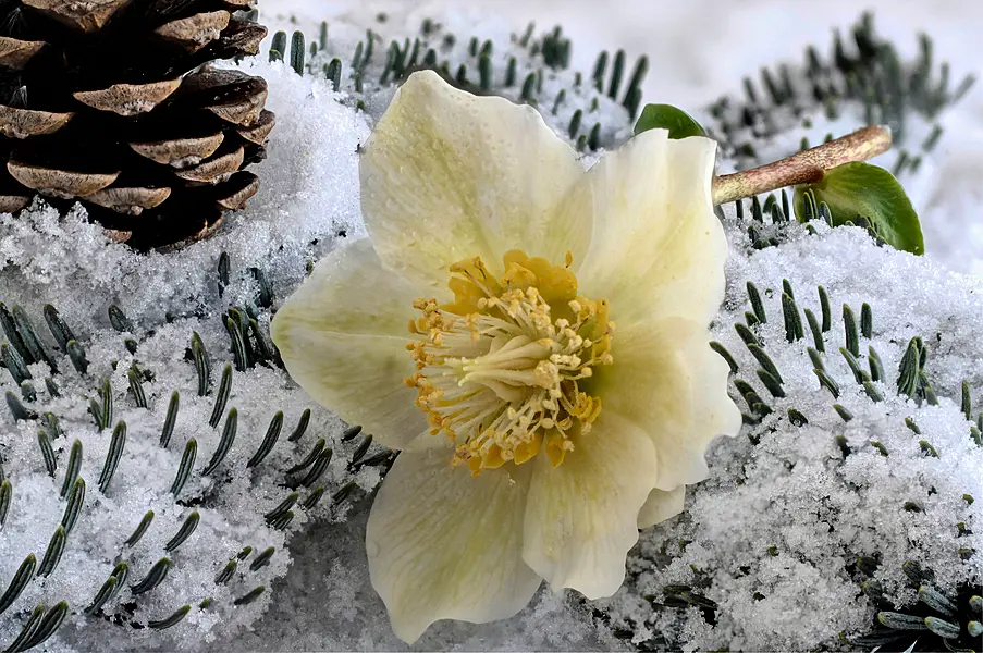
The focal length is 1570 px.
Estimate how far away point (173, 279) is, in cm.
23.4
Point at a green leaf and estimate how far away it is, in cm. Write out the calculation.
Location: (867, 204)
Edges: (797, 186), (921, 229)
Span in pixels = sqrt((921 - 797)**2 + (229 - 186)**2) = 131 px
Actual span ~ 2.1 cm
Distance = focal length * actual span / span in pixels = 1570 * 2.1 / 131 = 25.2 cm
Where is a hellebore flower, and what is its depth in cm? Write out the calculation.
Location: (517, 350)
Edges: (504, 616), (526, 107)
Span in pixels = sqrt((526 - 504)**2 + (616 - 107)**2) = 509 px
Actual span ~ 6.8 cm
Distance = focal length * actual span / span in pixels = 1570 * 6.8 / 509 = 21.0 cm
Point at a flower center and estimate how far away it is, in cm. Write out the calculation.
Location: (508, 361)
Edges: (476, 475), (539, 259)
Span in pixels = sqrt((539 - 476)**2 + (475 - 259)**2) = 225 px
Actual span ~ 3.0 cm
Distance = focal length * actual span / span in pixels = 1570 * 3.0 / 225 = 20.9 cm
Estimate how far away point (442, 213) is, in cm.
21.7
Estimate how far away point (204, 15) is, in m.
0.222
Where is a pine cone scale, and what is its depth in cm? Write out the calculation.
Location: (60, 180)
Edges: (8, 171), (115, 180)
Span in pixels = sqrt((115 - 8)**2 + (180 - 171)**2) = 107 px
Actual span ~ 1.5 cm
Distance = focal length * actual span / span in pixels = 1570 * 1.5 / 107 = 22.0 cm
